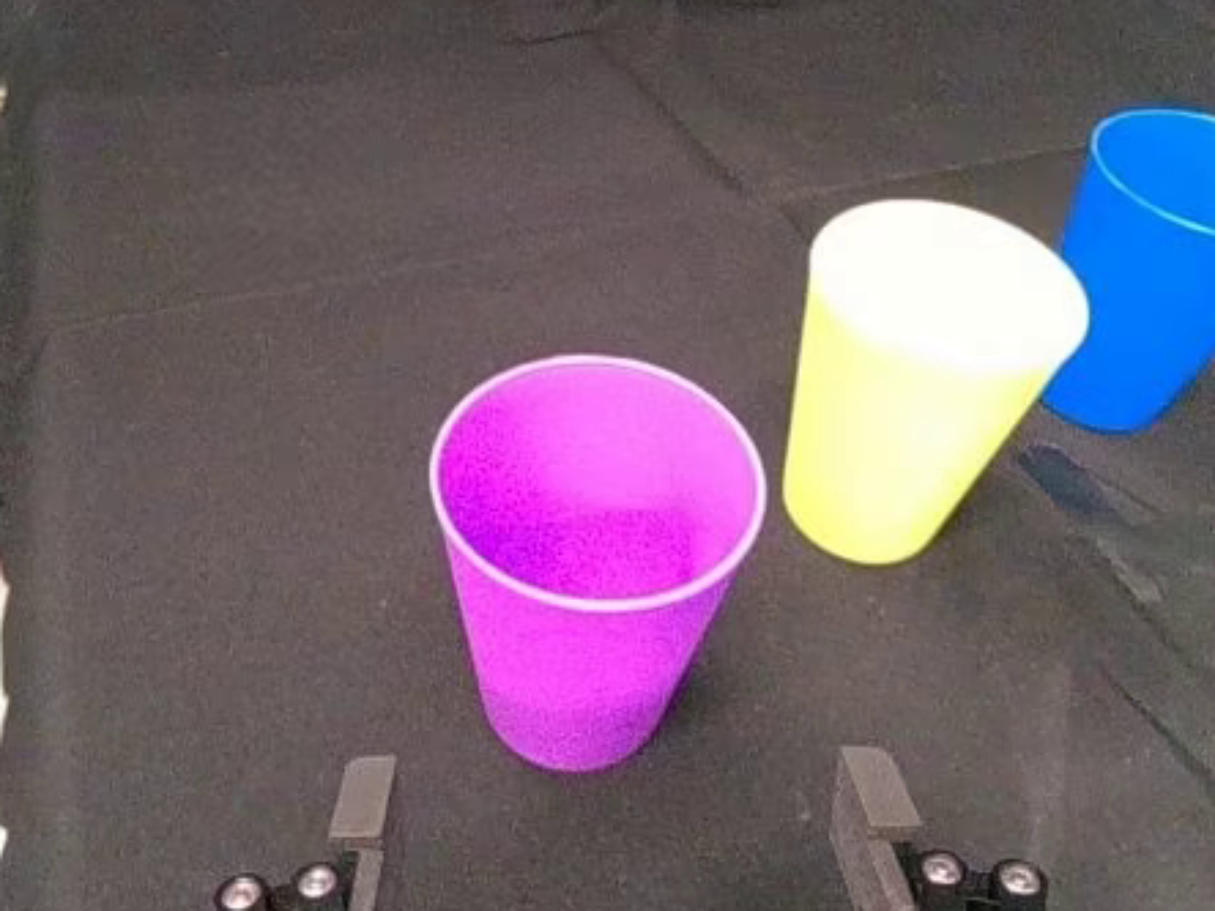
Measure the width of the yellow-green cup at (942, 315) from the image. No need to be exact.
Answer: About 57 mm
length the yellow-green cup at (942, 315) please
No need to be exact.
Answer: About 92 mm
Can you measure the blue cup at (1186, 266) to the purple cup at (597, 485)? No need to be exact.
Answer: About 169 mm
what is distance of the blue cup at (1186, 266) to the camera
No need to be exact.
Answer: About 281 mm
